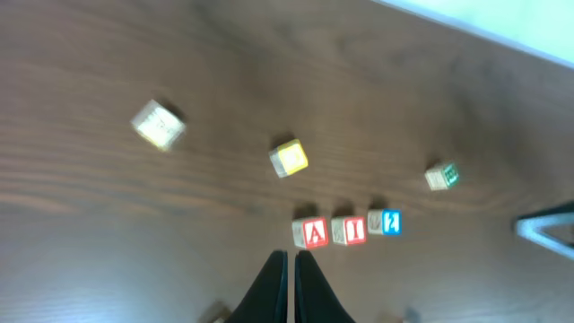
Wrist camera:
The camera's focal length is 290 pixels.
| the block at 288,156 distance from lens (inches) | 13.2 |
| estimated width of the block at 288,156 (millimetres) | 38 |
